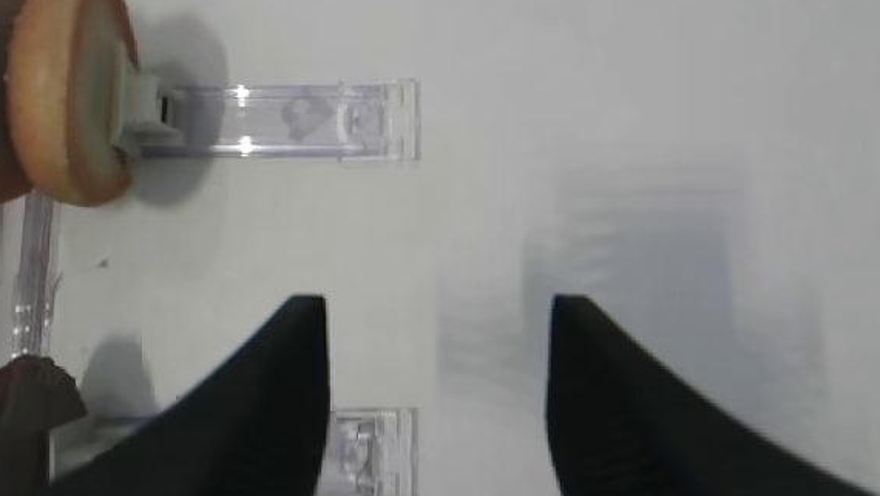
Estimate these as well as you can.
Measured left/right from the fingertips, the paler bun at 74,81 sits 125mm to the left.
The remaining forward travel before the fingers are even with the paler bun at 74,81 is 156mm.
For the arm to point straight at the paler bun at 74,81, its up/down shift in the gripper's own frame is 6mm up.
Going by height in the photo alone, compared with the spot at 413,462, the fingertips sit higher.
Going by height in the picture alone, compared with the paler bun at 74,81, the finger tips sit lower.
